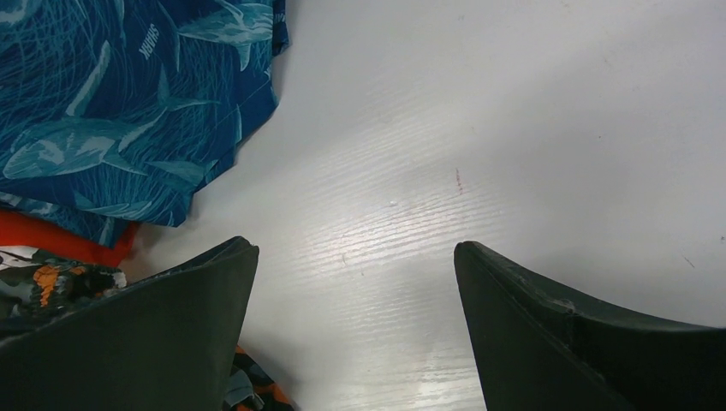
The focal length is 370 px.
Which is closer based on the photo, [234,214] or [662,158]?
[662,158]

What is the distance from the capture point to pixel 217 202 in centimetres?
30.8

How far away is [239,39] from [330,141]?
103 mm

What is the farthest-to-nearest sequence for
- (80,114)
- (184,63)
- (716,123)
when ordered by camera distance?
(184,63)
(80,114)
(716,123)

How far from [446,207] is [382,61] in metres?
0.118

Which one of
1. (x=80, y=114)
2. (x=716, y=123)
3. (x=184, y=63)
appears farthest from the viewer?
(x=184, y=63)

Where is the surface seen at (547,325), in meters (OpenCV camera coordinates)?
(0.039, 0.026, 0.077)

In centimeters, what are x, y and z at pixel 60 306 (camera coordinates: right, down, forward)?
(-19.3, 6.6, 23.5)

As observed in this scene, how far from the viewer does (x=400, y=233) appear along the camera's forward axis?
0.808 feet

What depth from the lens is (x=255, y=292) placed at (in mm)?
282

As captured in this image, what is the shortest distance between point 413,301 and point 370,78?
0.529 ft

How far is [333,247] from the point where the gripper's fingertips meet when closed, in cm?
11.6

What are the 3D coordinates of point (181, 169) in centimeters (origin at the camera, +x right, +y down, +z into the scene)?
(-14.8, -2.9, 30.4)

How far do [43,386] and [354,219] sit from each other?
211 millimetres

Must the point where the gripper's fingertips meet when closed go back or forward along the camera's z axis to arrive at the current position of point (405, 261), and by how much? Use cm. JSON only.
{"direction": "forward", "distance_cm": 9.3}

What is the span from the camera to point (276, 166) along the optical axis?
0.291 meters

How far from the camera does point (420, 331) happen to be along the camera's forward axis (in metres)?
0.232

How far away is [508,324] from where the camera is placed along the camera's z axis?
0.317ft

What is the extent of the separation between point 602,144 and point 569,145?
0.054 ft

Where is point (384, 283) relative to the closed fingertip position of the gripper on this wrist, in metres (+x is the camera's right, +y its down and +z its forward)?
(0.019, 0.035, 0.096)

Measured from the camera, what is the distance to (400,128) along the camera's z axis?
0.257 meters

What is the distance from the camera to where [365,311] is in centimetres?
24.8

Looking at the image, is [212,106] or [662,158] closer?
[662,158]

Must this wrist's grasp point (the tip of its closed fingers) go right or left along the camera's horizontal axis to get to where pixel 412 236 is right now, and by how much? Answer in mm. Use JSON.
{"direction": "right", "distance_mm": 37}

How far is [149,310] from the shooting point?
77mm

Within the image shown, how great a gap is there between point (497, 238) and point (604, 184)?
2.58 inches
